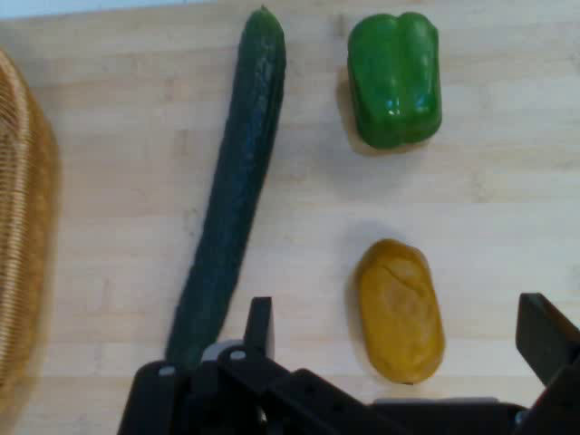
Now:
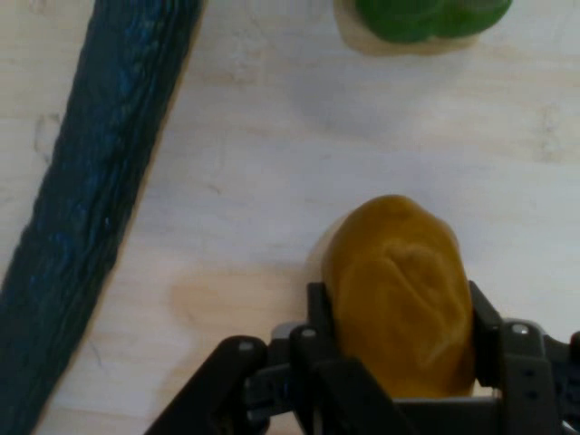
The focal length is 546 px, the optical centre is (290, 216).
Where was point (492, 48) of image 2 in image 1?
[438, 144]
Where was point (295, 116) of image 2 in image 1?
[330, 194]
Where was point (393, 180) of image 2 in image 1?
[391, 223]
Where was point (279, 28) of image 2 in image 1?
[316, 147]
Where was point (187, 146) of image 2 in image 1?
[270, 217]
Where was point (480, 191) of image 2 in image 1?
[443, 224]
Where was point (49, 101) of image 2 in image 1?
[190, 202]
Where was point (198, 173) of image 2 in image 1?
[277, 232]
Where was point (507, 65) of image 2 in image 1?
[448, 153]
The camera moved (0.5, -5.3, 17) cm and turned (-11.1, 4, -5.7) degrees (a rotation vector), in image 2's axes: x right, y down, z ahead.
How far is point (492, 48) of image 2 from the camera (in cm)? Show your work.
In image 1: (438, 144)
Lens distortion: small
Corrected for the turn = (438, 144) rotated by (11.1, -4, 5.7) degrees = (415, 48)
Parallax in x = 415 - 492 = -77 px
Pixels from centre = 415 - 290 = 125 px
Depth = (focal length · move right - pixels from centre · move ahead) / parallax = (546 · 0.5 - 125 · 17) / (-77) = (273 - 2125) / (-77) = -1852 / (-77) = 24.1 cm
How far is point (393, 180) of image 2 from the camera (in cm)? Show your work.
In image 1: (391, 223)
Lens distortion: small
Corrected for the turn = (391, 223) rotated by (11.1, -4, 5.7) degrees = (357, 125)
Parallax in y = 125 - 180 = -55 px
Pixels from centre = 125 - 216 = -91 px
Depth = (focal length · move down - pixels from centre · move ahead) / parallax = (546 · (-5.3) - (-91) · 17) / (-55) = (-2893.8 - (-1547)) / (-55) = -1346.8 / (-55) = 24.5 cm
